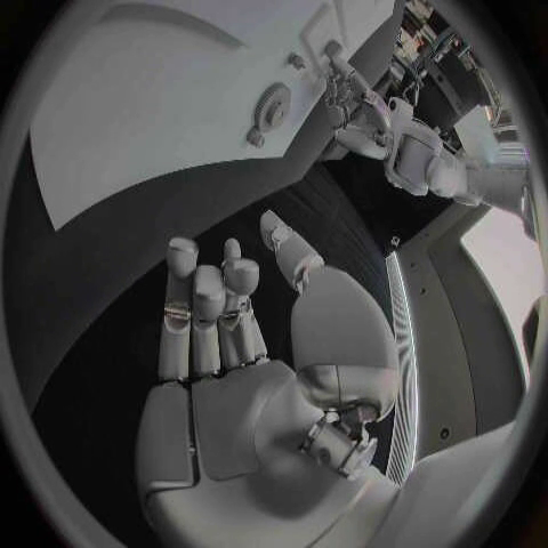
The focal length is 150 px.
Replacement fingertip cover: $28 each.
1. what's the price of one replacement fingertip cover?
$28
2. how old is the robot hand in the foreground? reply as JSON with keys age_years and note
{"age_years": null, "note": "can't tell the hand's age from a photo"}
3. whether pixel <151, 167> is farther from the viewer than pixel <383, 254>
no
4. Between pixel <364, 171> and the point at pixel <274, 105>, what's closest to the camera?
the point at pixel <274, 105>
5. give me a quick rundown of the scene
Fisheye wrist view with a robot hand open in the foreground, fingers pointing up the frame. A second robot hand and arm reach in at upper right, by a pale panel with round fittings on it. There's a dark surface behind the near hand and a cluttered background in the top right corner.
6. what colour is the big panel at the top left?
light grey
